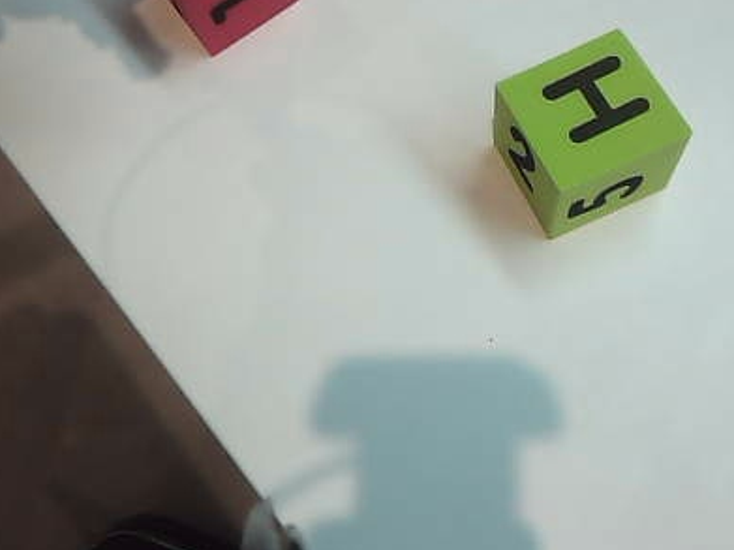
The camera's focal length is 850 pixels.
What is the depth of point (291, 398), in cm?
33.5
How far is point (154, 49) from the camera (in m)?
0.406
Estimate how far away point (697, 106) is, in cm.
35.8
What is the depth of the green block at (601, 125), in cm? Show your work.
Actual size ≈ 6.5 cm
Edge pixels: (510, 168), (665, 95)
Size in the image = √((665 − 510)² + (168 − 95)²) = 171 px
Depth = focal length × actual size ÷ size in the image = 850 × 6.5 ÷ 171 = 32.3 cm
